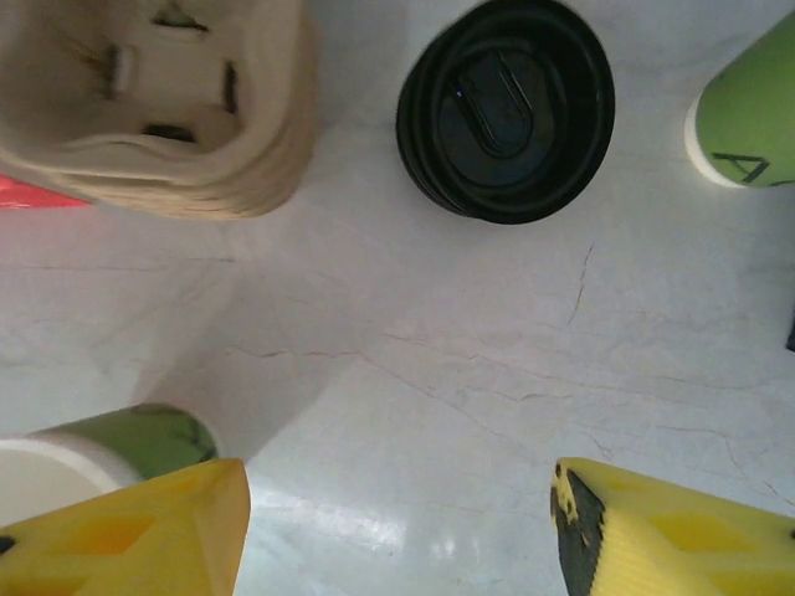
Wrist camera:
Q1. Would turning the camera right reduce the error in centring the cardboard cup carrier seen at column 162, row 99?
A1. no

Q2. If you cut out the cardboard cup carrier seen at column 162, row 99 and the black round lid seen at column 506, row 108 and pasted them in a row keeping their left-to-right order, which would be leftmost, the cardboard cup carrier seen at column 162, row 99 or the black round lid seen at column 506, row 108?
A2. the cardboard cup carrier

